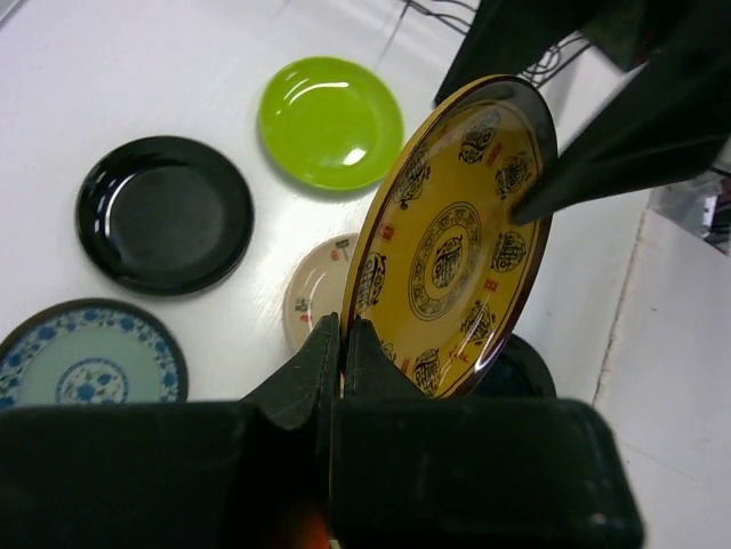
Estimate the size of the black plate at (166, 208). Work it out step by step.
True size ≈ 14.8 cm
Opposite edges: (77, 215), (252, 215)
Apparent size = 252 − 77 = 175 px
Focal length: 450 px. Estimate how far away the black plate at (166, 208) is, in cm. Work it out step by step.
Depth = focal length × true size / apparent size = 450 × 14.8 / 175 = 38.1 cm
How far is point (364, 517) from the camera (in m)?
0.029
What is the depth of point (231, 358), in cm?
40.6
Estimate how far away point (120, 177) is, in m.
0.404
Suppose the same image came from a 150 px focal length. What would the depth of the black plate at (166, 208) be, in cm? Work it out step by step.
Depth = focal length × true size / apparent size = 150 × 14.8 / 175 = 12.7 cm
